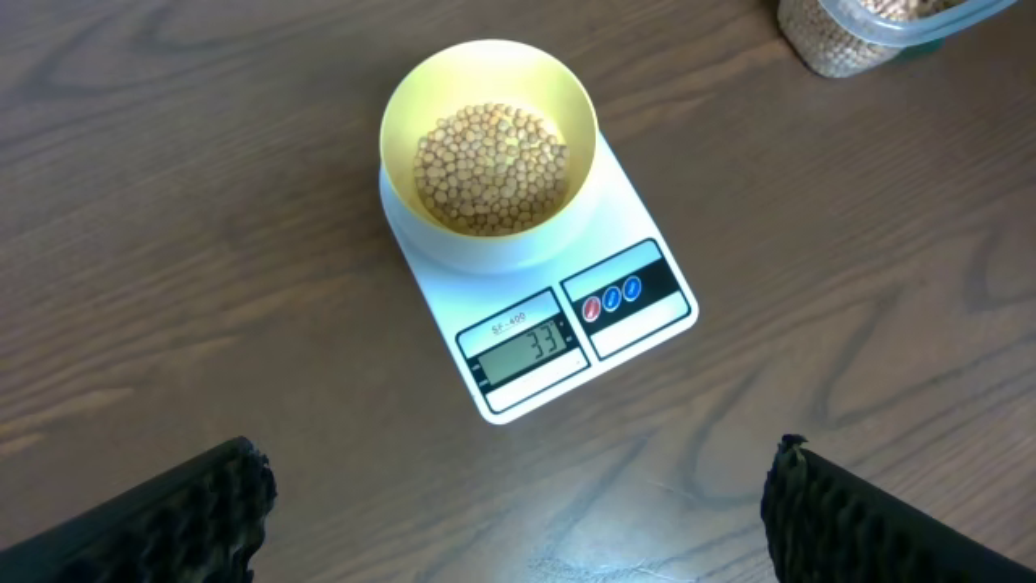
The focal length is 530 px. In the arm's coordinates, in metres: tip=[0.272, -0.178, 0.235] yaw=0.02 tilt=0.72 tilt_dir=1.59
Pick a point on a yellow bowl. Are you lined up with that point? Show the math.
Yellow bowl: pixel (489, 170)
Where the gripper would land if it went straight down: (521, 446)
Error right in the image ≈ -0.020 m
Error up in the image ≈ 0.160 m
Image right, in the arm's axes = (cos(yaw), sin(yaw)) = (cos(0.02), sin(0.02)) = (1.000, 0.020)
Image up, in the arm's axes = (-sin(yaw), cos(yaw)) = (-0.020, 1.000)
Move = error right × image right + error up × image up = -0.020 × (1.000, 0.020) + 0.160 × (-0.020, 1.000) = (-0.023, 0.160) m
Goal = tip + move = (0.272, -0.178) + (-0.023, 0.160) = (0.249, -0.018) m
Length of the move = √((-0.023)² + 0.160²) = 0.162 m
Lined up (within 0.02 m)? 0.162 ≥ 0.02, so no
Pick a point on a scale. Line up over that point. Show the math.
Scale: pixel (680, 308)
Where the gripper would land if it went straight down: (521, 446)
Error right in the image ≈ 0.100 m
Error up in the image ≈ 0.084 m
Image right, in the arm's axes = (cos(yaw), sin(yaw)) = (cos(0.02), sin(0.02)) = (1.000, 0.020)
Image up, in the arm's axes = (-sin(yaw), cos(yaw)) = (-0.020, 1.000)
Move = error right × image right + error up × image up = 0.100 × (1.000, 0.020) + 0.084 × (-0.020, 1.000) = (0.098, 0.086) m
Goal = tip + move = (0.272, -0.178) + (0.098, 0.086) = (0.370, -0.092) m
Length of the move = √(0.098² + 0.086²) = 0.130 m
Lined up before the move (within 0.02 m)? 0.130 ≥ 0.02, so no
